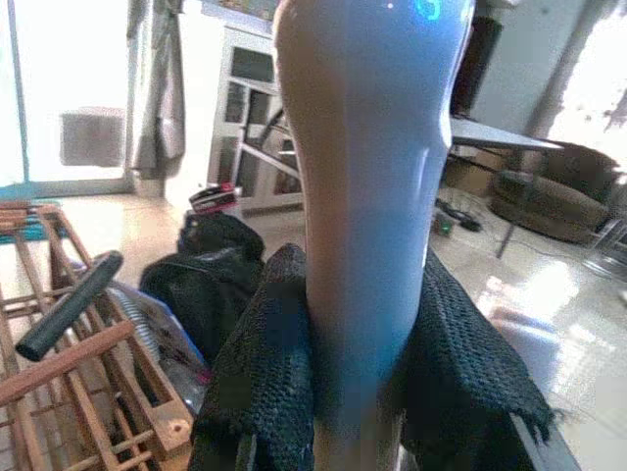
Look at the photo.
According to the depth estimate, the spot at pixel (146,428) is 38.4 centimeters from the camera.
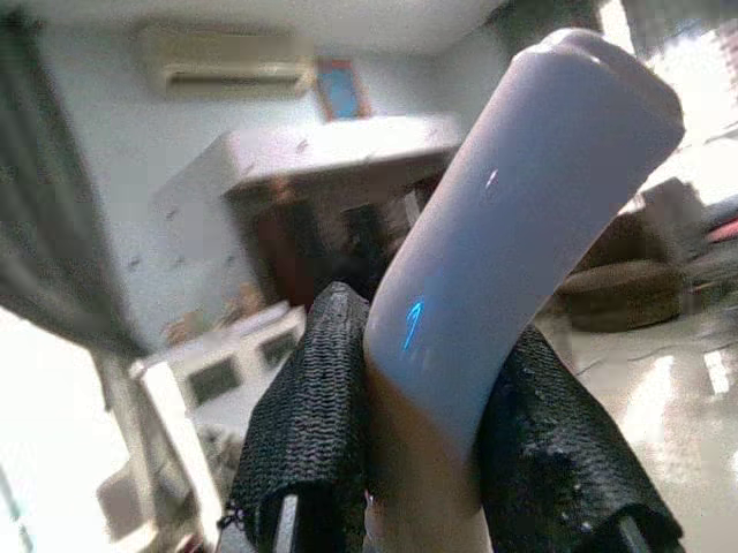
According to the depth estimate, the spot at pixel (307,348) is 6.7 centimeters from the camera.
